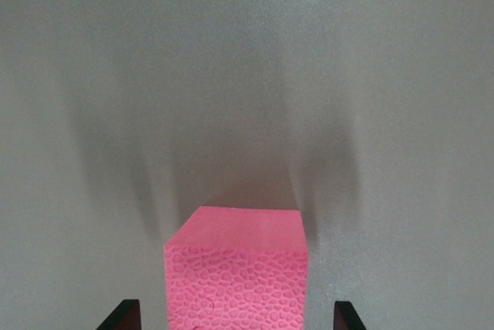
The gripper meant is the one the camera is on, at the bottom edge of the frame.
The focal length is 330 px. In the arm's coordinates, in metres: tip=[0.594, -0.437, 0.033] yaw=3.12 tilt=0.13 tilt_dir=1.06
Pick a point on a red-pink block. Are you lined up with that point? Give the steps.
Red-pink block: pixel (236, 261)
Spot straight below the gripper: (237, 319)
Gap right in the image ~ 0.004 m
Gap up in the image ~ 0.040 m
Image right, in the arm's axes = (cos(yaw), sin(yaw)) = (cos(3.12), sin(3.12)) = (-1.000, 0.022)
Image up, in the arm's axes = (-sin(yaw), cos(yaw)) = (-0.022, -1.000)
Move = gap right * image right + gap up * image up = 0.004 * (-1.000, 0.022) + 0.040 * (-0.022, -1.000) = (-0.005, -0.040) m
Goal = tip + move = (0.594, -0.437) + (-0.005, -0.040) = (0.589, -0.477) m
Distance to move = sqrt((-0.005)**2 + (-0.040)**2) = 0.040 m
Lined up (within 0.02 m)? 0.040 >= 0.02, so no
